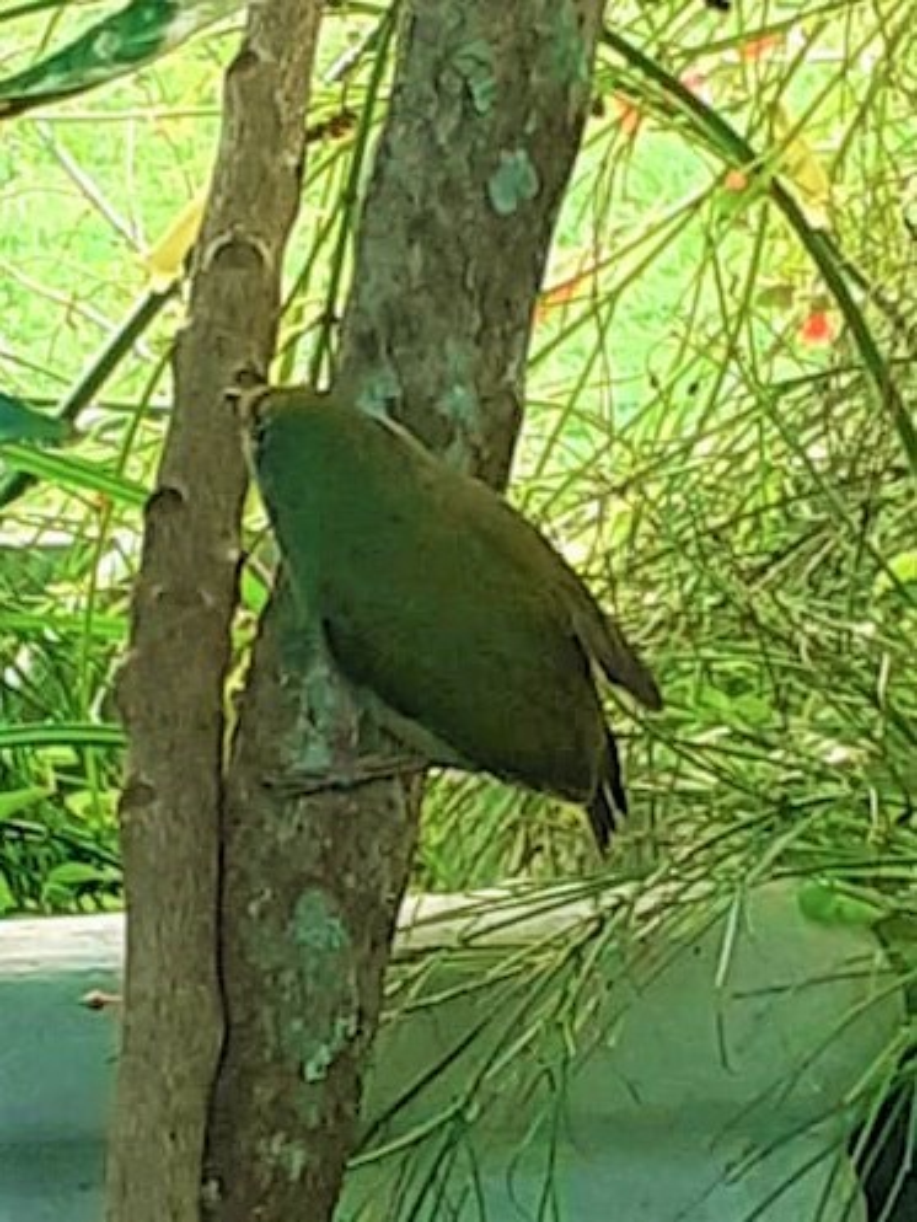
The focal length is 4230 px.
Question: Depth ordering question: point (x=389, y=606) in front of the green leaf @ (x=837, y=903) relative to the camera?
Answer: Yes

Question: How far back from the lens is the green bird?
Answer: 0.839 m, roughly.

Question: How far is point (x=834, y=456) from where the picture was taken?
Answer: Around 1.168 m.

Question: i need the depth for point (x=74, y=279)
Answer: Approximately 1.459 m.

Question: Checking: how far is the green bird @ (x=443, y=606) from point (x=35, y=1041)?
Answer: Around 0.256 m, point to point.

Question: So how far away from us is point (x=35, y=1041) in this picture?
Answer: Approximately 1.048 m.

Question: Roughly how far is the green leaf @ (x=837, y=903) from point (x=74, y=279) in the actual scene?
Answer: About 0.482 m, straight-line.

